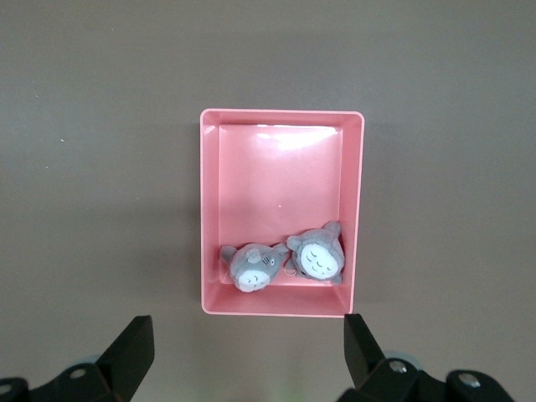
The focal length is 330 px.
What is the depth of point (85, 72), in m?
0.566
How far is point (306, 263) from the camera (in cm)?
54.0
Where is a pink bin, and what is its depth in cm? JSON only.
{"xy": [280, 221], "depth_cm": 59.6}
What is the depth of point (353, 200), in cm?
51.0
